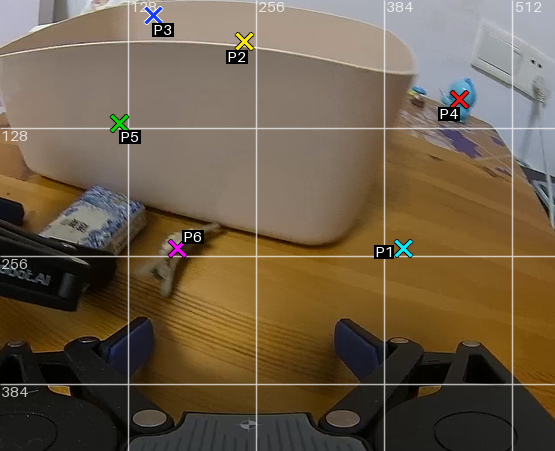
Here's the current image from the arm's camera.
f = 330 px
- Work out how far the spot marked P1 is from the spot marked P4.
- 34 cm
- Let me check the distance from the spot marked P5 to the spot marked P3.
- 22 cm
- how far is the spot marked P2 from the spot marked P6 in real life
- 23 cm
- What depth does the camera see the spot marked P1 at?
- 22 cm
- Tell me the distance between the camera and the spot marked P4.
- 42 cm
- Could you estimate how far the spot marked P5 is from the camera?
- 16 cm
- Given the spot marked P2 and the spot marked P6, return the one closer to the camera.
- The spot marked P6
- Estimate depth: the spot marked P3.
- 29 cm
